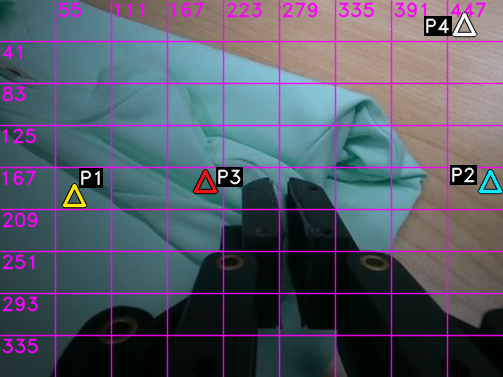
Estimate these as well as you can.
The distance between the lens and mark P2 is 12.3 centimeters.
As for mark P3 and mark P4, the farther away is mark P4.
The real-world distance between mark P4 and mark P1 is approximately 19.5 centimeters.
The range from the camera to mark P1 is 10.7 centimeters.
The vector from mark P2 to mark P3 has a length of 10.2 centimeters.
